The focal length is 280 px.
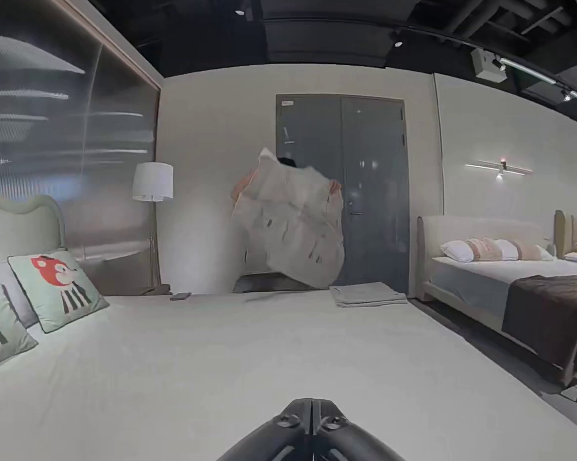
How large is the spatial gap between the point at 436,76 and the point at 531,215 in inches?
87.11

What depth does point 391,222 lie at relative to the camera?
2943 mm

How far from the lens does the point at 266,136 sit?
296.9cm

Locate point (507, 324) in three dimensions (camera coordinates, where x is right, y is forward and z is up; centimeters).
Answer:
(138.6, 134.5, -54.4)

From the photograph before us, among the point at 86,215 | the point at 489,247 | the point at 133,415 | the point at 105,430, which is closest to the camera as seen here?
the point at 105,430

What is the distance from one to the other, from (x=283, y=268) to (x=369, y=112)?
2.418m

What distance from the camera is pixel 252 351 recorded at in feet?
2.240

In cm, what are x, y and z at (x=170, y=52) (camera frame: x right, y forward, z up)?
(-153.9, 301.7, 232.4)

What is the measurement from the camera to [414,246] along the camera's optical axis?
2934mm

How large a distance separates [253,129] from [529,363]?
322.1 centimetres

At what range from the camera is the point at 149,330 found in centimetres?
86.3

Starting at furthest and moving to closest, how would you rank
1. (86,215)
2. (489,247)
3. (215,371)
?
(489,247) → (86,215) → (215,371)

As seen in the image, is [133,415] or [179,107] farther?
[179,107]

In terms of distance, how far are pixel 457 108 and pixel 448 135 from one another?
17.23 inches

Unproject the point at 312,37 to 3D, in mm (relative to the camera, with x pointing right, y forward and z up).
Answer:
(188, 2497, 2009)

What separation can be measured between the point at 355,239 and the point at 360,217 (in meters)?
0.242

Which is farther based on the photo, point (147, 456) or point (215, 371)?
point (215, 371)

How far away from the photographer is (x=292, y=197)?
1.313 meters

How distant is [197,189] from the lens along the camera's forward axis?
2.977 metres

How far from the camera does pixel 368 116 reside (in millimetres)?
2942

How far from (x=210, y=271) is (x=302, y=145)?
5.442 ft

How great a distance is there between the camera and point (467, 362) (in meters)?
0.517

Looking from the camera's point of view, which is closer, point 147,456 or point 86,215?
point 147,456
